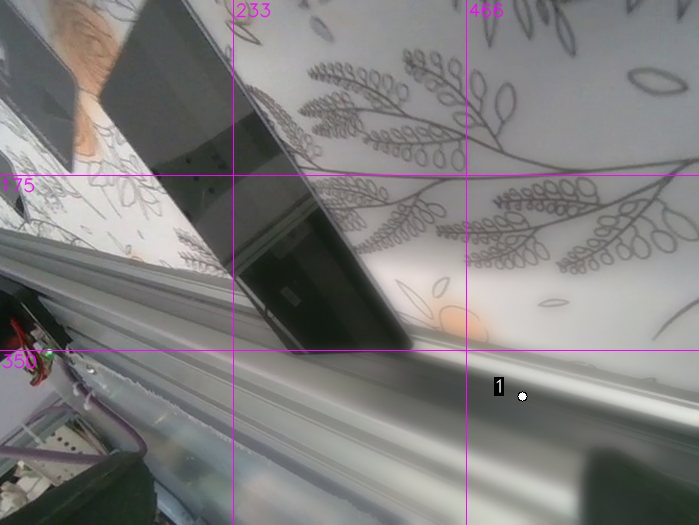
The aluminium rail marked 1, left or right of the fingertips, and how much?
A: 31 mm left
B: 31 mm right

B: 31 mm right

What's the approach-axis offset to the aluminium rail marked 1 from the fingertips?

17 mm

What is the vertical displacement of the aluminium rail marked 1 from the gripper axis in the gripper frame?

6 mm up

